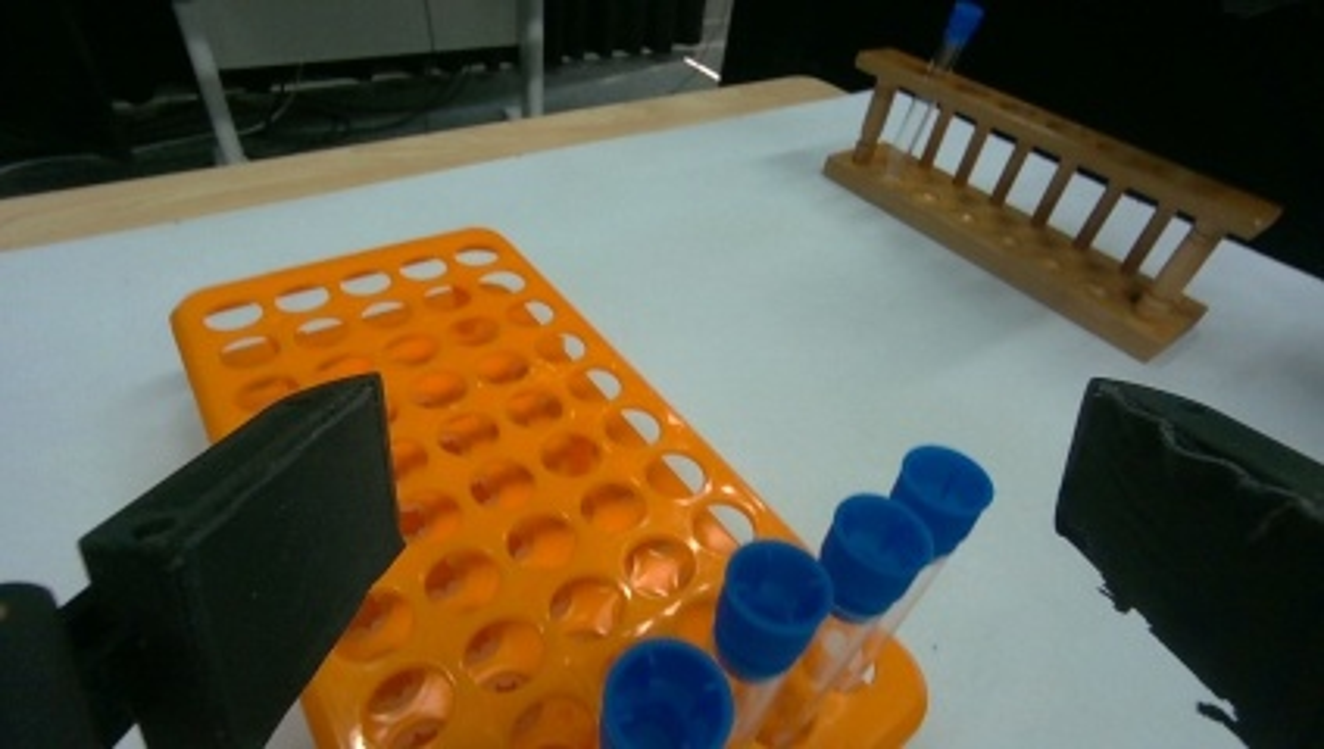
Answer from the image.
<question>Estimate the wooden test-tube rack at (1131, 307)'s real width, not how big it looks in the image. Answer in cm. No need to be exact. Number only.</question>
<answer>9</answer>
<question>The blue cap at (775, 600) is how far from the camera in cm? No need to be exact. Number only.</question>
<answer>10</answer>
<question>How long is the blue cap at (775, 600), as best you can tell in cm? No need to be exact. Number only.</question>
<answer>2</answer>
